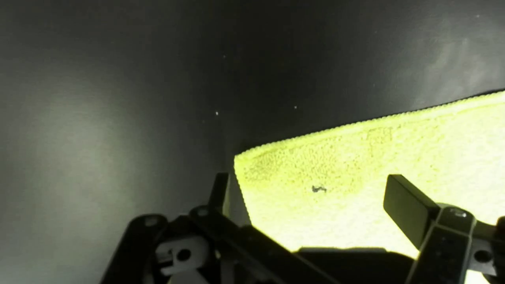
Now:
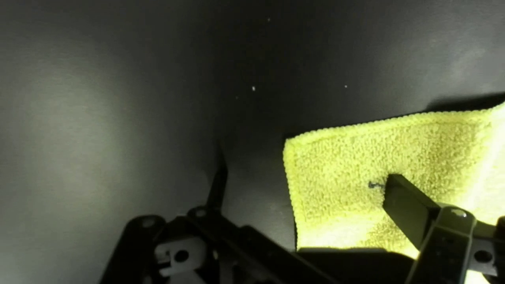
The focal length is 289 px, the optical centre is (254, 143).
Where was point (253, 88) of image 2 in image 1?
[216, 113]
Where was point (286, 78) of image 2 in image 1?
[241, 104]
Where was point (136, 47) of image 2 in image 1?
[118, 86]
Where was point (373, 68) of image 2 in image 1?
[312, 91]
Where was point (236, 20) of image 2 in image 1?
[196, 61]
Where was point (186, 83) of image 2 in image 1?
[159, 112]
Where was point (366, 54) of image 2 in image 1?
[305, 80]
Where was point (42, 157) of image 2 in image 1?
[47, 179]
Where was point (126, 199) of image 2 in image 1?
[116, 211]
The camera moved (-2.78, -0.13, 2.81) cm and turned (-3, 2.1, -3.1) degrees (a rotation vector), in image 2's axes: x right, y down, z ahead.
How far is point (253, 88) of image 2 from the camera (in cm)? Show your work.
Match in image 1: (216, 113)
Lens distortion: small
Corrected for the turn = (216, 113) rotated by (3, -2.1, 3.1) degrees = (207, 95)
Shift in x = 207 − 253 = -46 px
Pixels from centre = 207 − 254 = -47 px
Depth = (focal length × move right − pixels from centre × move ahead) / shift = (289 × (-2.78) − (-47) × 2.81) / (-46) = (-803.42 − (-132.07)) / (-46) = -671.35 / (-46) = 14.6 cm
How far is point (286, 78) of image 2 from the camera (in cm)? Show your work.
Match in image 1: (241, 104)
Lens distortion: small
Corrected for the turn = (241, 104) rotated by (3, -2.1, 3.1) degrees = (233, 87)
Shift in x = 233 − 286 = -53 px
Pixels from centre = 233 − 254 = -21 px
Depth = (focal length × move right − pixels from centre × move ahead) / shift = (289 × (-2.78) − (-21) × 2.81) / (-53) = (-803.42 − (-59.01)) / (-53) = -744.41 / (-53) = 14.0 cm
